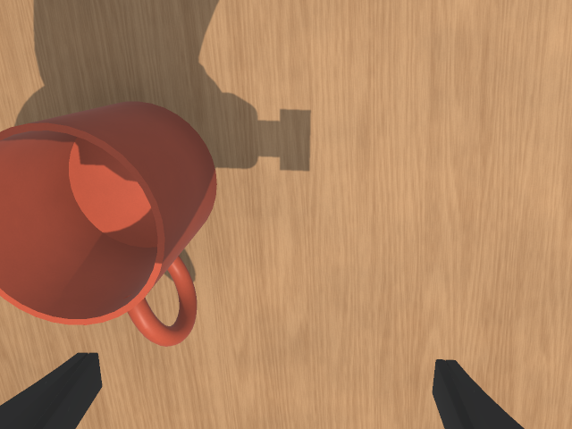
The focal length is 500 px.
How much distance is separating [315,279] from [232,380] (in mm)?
94

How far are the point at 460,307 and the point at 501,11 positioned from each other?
17.0cm

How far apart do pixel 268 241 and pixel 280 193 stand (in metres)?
0.031

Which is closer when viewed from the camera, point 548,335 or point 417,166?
point 417,166

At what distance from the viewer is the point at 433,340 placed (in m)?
0.312

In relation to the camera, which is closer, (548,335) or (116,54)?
(116,54)

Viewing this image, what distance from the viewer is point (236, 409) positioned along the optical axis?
0.344 meters

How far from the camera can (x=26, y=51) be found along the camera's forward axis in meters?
0.283

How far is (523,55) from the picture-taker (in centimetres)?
25.5

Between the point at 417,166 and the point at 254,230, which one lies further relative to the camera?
the point at 254,230

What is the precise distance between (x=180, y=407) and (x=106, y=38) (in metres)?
0.241

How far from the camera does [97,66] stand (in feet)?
0.924

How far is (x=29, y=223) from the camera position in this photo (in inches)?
10.24

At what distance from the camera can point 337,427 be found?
34.0 centimetres

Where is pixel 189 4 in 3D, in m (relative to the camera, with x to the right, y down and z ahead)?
(-0.051, -0.111, 0.266)

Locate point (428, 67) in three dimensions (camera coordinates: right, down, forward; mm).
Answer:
(76, -78, 262)

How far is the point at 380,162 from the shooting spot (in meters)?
0.280

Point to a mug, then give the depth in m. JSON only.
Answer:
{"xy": [88, 214], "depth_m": 0.306}
